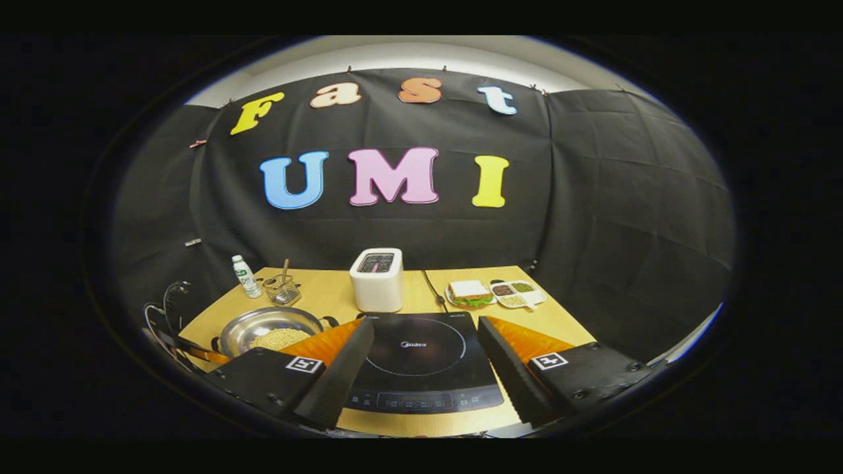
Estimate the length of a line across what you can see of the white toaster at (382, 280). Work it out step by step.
True span ≈ 13.0 cm
Edges: (351, 280), (402, 280)
Apparent span = 402 - 351 = 51 px
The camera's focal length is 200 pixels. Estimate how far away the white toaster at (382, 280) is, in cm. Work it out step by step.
Distance = focal length * true span / apparent span = 200 * 13.0 / 51 = 51.0 cm
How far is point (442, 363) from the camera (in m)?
0.299
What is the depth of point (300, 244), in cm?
82.8
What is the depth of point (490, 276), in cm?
73.4
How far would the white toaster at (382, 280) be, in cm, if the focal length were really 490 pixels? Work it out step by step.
Distance = focal length * true span / apparent span = 490 * 13.0 / 51 = 124.9 cm
